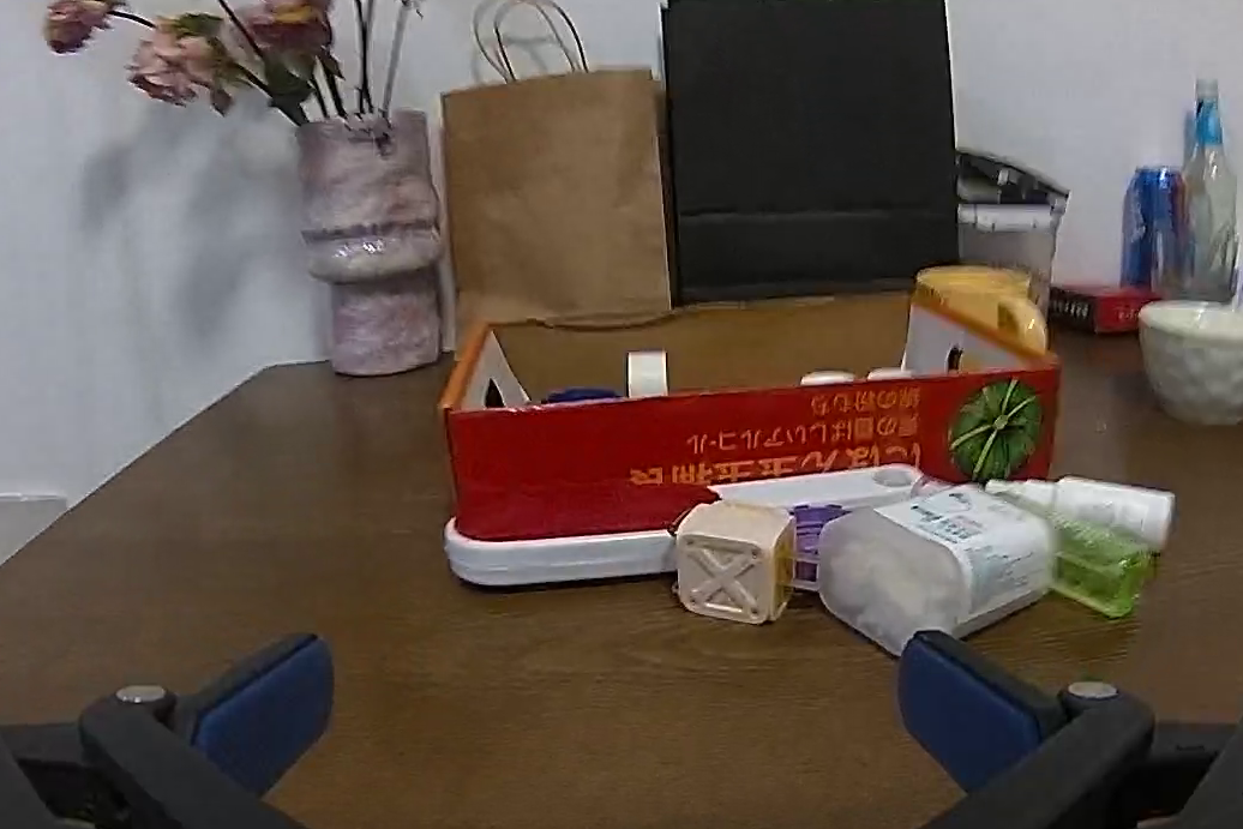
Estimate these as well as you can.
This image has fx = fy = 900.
To fit around the beige cube, the fingers should spread 49 millimeters.
Between the beige cube and the red cardboard box at (606, 466), the one that comes first in depth is the beige cube.
Along the camera's viewing axis, the black bag at (812, 125) is 737 millimeters out.
